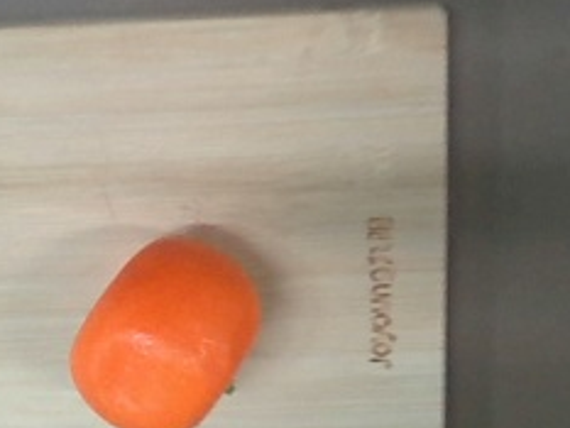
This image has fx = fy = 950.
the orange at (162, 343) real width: 5.5 cm
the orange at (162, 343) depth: 33.2 cm
